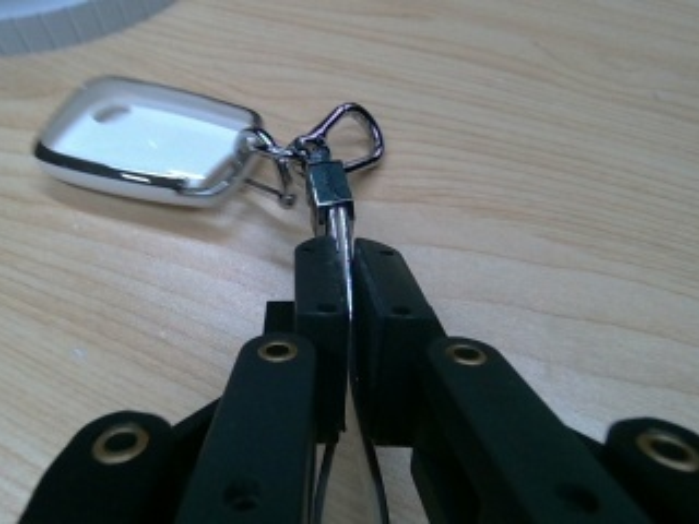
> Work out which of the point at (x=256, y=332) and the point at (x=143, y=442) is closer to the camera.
the point at (x=143, y=442)
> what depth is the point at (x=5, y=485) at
around 10.2 centimeters
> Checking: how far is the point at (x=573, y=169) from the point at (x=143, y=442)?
around 15.7 centimeters
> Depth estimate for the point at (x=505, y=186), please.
around 15.9 centimeters
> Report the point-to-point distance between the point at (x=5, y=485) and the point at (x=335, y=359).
around 8.8 centimeters
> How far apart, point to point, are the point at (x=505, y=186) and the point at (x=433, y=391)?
around 10.6 centimeters
